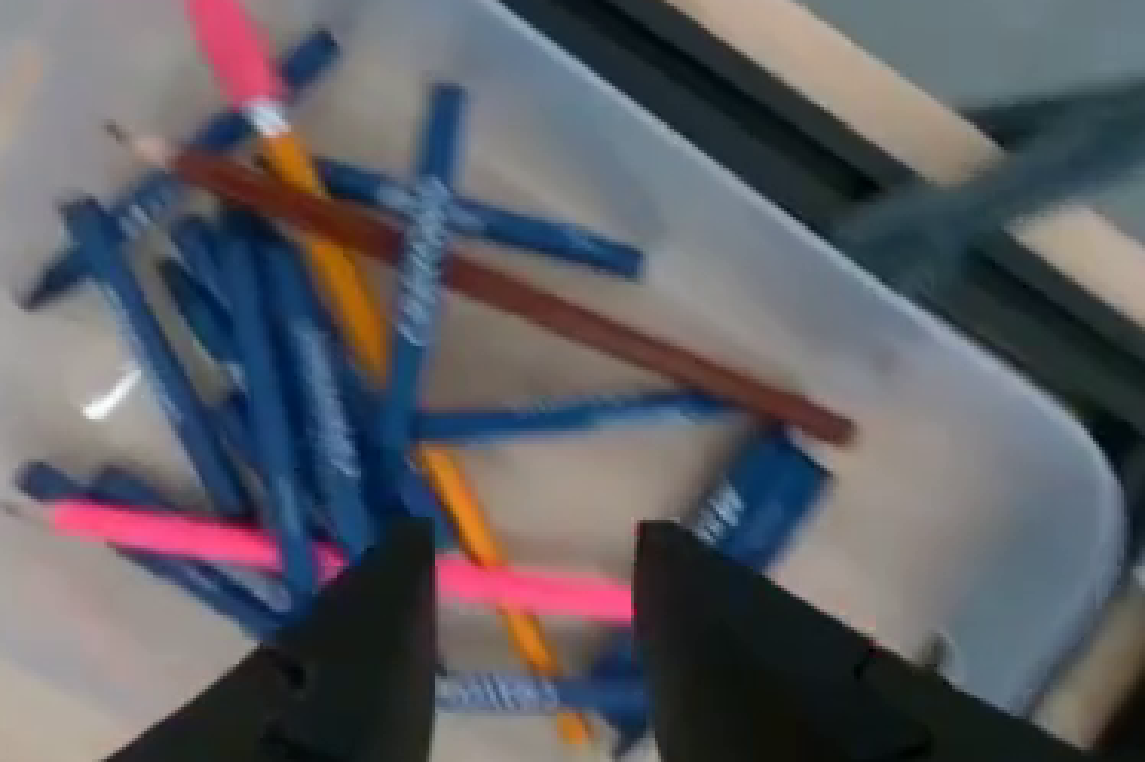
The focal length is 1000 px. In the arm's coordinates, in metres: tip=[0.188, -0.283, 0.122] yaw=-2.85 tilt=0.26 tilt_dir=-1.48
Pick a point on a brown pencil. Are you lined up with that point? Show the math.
Brown pencil: pixel (521, 292)
Going straight down, the gripper lands at: (471, 415)
Offset right in the picture: about 0.011 m
Offset up in the picture: about 0.027 m
Picture right, in the arm's axes = (cos(yaw), sin(yaw)) = (cos(-2.85), sin(-2.85)) = (-0.958, -0.287)
Picture up, in the arm's axes = (-sin(yaw), cos(yaw)) = (0.287, -0.958)
Move = offset right * picture right + offset up * picture up = 0.011 * (-0.958, -0.287) + 0.027 * (0.287, -0.958) = (-0.003, -0.029) m
New position = tip + move = (0.188, -0.283) + (-0.003, -0.029) = (0.185, -0.312) m
Distance to move = sqrt((-0.003)^2 + (-0.029)^2) = 0.029 m
Lined up (within 0.02 m)? 0.029 >= 0.02, so no
